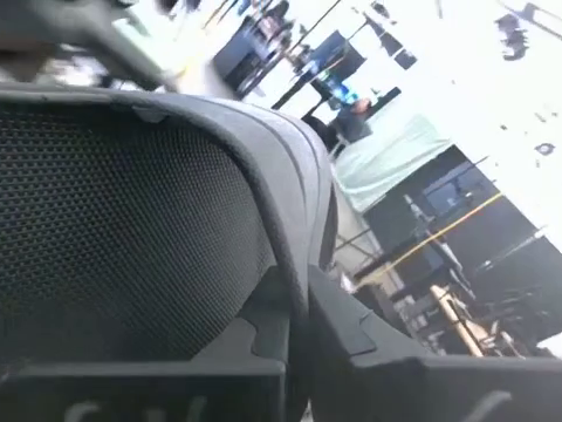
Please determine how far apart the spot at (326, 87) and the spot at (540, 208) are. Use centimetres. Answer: about 225.2 centimetres
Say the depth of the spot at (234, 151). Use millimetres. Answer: about 82 millimetres
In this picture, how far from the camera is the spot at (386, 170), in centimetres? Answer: about 378.1 centimetres
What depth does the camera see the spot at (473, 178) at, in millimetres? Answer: about 3388 millimetres
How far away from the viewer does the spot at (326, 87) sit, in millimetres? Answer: about 4010 millimetres
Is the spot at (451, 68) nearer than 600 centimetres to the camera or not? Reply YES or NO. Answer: YES
